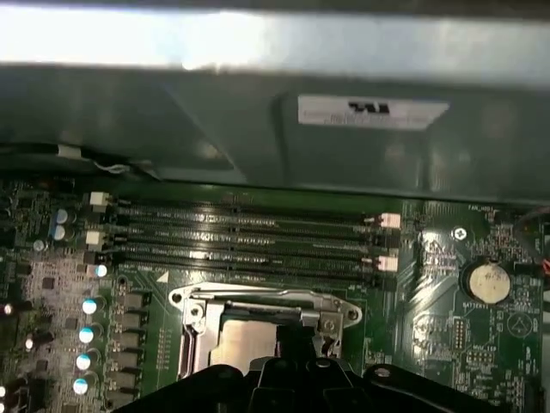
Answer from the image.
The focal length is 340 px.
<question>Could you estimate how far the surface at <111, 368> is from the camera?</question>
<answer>approximately 7.2 in</answer>
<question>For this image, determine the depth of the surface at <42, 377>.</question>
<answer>approximately 7.3 in</answer>
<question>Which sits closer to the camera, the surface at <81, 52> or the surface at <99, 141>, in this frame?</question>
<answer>the surface at <81, 52></answer>
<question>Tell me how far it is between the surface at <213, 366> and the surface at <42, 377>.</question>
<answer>approximately 5.4 in</answer>
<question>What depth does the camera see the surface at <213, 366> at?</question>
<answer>approximately 4.4 in</answer>
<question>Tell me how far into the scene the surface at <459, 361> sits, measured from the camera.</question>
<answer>approximately 6.8 in</answer>
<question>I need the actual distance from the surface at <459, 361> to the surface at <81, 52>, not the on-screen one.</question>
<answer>approximately 8.0 in</answer>
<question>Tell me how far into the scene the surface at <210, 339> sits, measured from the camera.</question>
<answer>approximately 6.9 in</answer>
